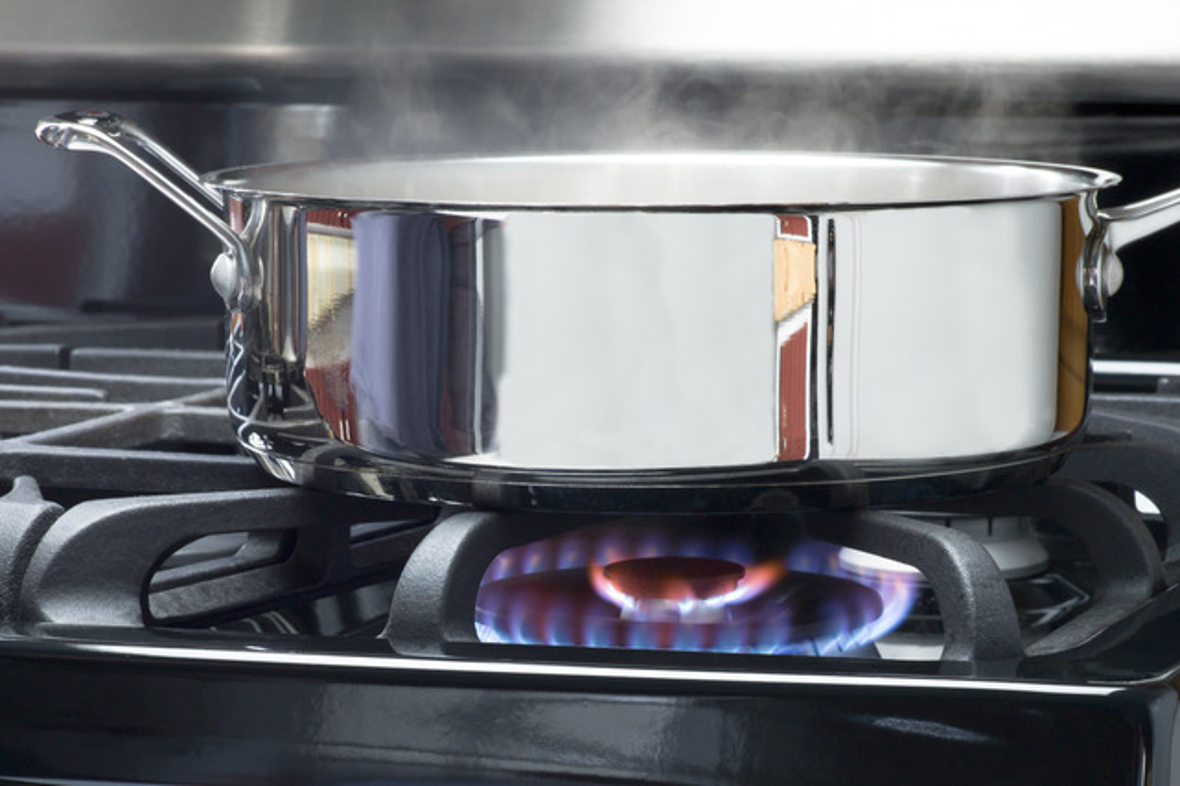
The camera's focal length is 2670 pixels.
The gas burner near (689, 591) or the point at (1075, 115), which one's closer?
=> The gas burner near (689, 591), it seems.
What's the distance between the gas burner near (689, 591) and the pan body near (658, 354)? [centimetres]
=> About 10.2 cm, straight-line.
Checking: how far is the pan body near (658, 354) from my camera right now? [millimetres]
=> 786 mm or so.
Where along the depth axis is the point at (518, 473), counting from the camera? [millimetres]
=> That's 801 mm.
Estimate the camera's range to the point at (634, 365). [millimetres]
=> About 786 mm.
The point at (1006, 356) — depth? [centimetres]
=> It's roughly 82.4 cm from the lens.
